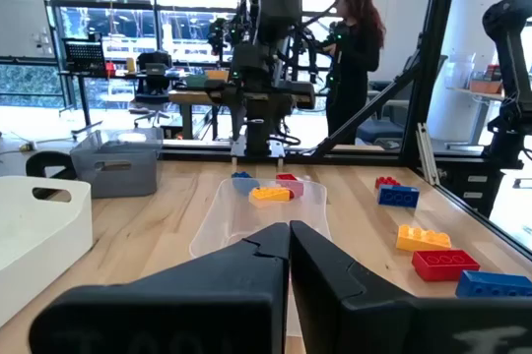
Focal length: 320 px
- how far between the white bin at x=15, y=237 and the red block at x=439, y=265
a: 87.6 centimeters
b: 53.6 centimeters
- b
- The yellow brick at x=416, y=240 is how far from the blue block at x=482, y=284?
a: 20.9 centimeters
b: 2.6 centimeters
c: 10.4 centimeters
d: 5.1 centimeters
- c
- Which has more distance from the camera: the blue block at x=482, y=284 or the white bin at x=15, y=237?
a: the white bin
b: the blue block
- a
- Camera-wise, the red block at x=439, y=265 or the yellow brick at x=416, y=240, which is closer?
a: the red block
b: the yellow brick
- a
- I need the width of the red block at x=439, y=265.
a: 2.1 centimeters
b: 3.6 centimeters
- b
